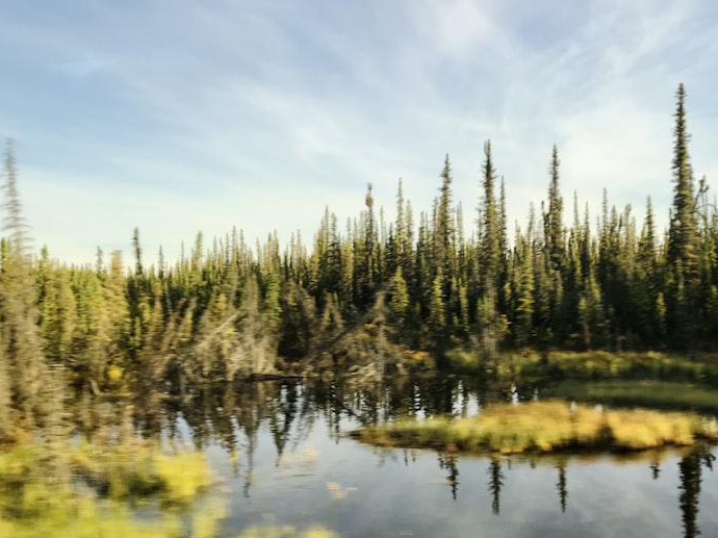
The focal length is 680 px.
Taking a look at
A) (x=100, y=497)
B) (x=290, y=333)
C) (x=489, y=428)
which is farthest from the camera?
(x=290, y=333)

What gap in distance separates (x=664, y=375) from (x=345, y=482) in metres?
37.3

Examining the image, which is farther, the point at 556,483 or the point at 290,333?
the point at 290,333

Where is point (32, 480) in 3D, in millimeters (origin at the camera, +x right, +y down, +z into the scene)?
(-9556, 6235, 20697)

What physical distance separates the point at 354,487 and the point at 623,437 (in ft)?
44.4

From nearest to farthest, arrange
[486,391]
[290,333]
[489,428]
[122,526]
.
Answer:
[122,526] < [489,428] < [486,391] < [290,333]

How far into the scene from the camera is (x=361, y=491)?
982 inches

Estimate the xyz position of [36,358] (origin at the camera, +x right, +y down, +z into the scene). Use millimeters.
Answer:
(-9814, 2759, 21588)

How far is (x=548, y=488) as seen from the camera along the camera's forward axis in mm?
24625

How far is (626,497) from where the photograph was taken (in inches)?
908

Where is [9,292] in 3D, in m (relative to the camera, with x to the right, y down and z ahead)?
(-10.07, 0.71, 20.51)

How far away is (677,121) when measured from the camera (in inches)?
2799

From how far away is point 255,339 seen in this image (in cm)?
5446

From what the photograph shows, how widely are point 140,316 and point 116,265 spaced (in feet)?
167

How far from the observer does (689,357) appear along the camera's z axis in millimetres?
58034

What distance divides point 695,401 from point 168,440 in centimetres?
3187

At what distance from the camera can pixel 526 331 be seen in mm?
74549

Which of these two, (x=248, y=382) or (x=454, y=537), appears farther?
(x=248, y=382)

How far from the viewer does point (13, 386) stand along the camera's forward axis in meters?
28.1

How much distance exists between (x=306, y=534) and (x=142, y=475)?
26.3 ft

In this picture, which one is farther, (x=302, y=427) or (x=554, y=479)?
(x=302, y=427)

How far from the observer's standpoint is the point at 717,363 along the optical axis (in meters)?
53.0

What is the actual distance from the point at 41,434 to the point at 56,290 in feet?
125
